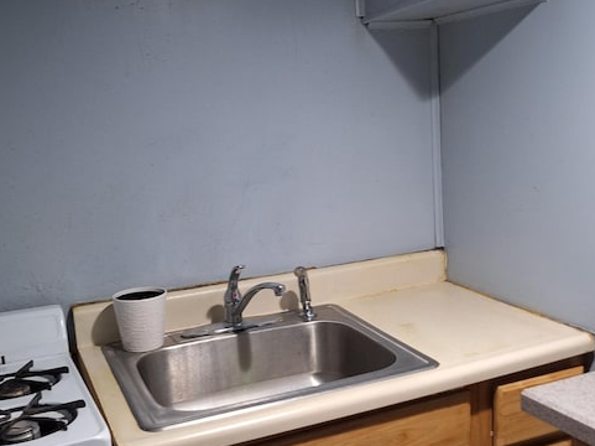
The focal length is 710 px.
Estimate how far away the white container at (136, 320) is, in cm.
163.4
